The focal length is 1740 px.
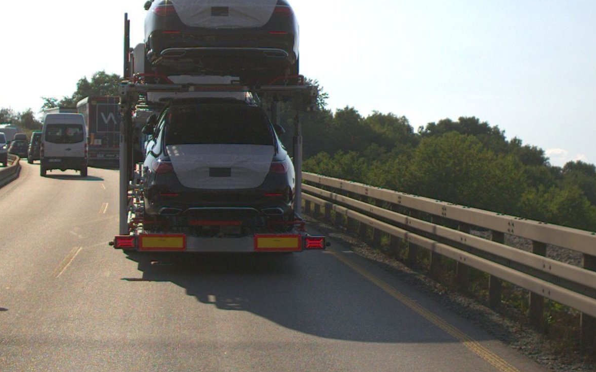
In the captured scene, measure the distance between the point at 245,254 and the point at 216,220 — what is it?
5.53 ft

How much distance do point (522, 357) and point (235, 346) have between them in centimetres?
221

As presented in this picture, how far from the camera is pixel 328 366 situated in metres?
12.4

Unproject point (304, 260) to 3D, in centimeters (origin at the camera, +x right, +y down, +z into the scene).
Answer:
(7, 87, 2042)

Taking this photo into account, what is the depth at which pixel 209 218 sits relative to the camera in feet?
74.2

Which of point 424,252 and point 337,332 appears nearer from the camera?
point 337,332

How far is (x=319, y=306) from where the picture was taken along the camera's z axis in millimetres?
17027

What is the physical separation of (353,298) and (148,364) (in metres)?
5.92

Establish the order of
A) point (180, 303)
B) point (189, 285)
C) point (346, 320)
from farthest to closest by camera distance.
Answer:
point (189, 285) > point (180, 303) > point (346, 320)

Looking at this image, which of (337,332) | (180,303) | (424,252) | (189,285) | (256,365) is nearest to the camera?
(256,365)

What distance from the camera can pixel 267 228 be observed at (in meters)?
22.1

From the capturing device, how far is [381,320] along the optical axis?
15.7 meters

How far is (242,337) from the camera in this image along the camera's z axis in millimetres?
14201

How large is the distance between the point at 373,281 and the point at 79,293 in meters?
3.81

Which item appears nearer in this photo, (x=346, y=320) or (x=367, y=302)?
(x=346, y=320)

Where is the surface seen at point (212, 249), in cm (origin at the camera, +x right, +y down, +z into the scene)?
(-99, 73, 2032)

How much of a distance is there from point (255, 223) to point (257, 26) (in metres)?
2.96

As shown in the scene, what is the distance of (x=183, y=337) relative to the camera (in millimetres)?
14125

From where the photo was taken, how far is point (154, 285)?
63.0 feet

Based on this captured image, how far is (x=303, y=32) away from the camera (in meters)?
20.2

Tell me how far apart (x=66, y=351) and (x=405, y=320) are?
147 inches

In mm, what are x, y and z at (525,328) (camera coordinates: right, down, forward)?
(1988, 1235, 15363)
